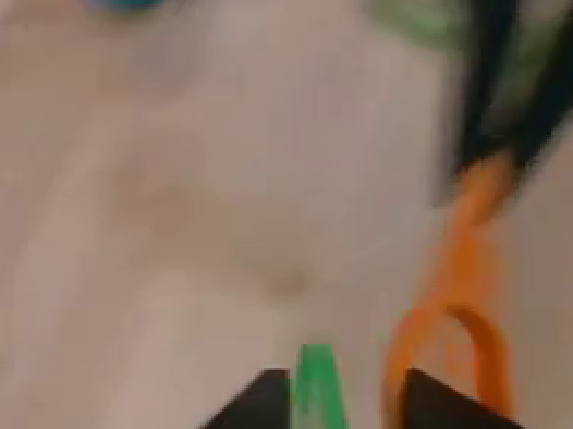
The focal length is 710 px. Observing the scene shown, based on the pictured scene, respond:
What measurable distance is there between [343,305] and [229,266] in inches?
1.56

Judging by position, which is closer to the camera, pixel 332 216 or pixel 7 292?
pixel 7 292

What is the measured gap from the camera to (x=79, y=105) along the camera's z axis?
10.23 inches

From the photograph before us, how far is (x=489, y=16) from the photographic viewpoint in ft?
0.42

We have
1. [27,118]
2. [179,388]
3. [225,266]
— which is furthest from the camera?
[27,118]

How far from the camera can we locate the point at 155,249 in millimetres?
236

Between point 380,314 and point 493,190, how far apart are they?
4.17 inches

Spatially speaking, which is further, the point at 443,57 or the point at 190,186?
the point at 443,57

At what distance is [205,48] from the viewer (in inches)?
10.86

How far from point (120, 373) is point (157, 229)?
51 mm

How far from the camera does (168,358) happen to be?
0.716 feet

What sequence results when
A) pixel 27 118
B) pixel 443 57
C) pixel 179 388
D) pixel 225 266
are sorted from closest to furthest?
pixel 179 388, pixel 225 266, pixel 27 118, pixel 443 57

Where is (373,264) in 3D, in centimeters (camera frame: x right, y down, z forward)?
(2.9, 1.7, 23.8)

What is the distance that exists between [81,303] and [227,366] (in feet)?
0.17

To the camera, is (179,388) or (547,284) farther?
(547,284)

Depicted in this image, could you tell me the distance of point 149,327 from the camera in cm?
22.3

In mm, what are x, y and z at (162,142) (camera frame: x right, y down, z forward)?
(-44, -25, 255)

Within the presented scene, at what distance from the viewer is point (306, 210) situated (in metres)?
0.25

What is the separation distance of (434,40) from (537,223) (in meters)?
0.08

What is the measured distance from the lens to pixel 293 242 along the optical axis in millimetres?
240

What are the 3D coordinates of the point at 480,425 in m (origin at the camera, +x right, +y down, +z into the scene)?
(0.023, 0.025, 0.082)

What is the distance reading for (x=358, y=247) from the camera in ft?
0.79
